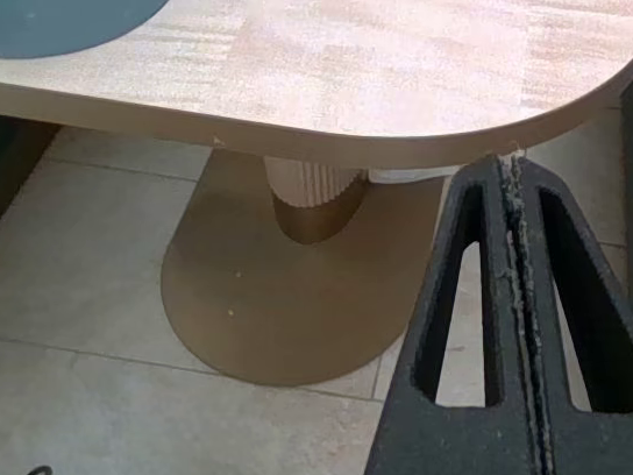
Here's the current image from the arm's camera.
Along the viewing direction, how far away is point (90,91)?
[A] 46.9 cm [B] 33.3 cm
[B] 33.3 cm

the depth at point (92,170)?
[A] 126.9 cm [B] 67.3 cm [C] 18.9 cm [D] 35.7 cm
[A] 126.9 cm

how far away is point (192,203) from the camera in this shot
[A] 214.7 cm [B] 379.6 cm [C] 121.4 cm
[C] 121.4 cm

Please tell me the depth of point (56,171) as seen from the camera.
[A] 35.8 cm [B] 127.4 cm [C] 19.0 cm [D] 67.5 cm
[B] 127.4 cm

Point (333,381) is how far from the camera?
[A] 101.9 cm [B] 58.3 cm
[A] 101.9 cm

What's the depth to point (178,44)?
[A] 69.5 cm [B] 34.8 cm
[B] 34.8 cm

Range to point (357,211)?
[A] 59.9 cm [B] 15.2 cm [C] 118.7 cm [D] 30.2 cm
[C] 118.7 cm

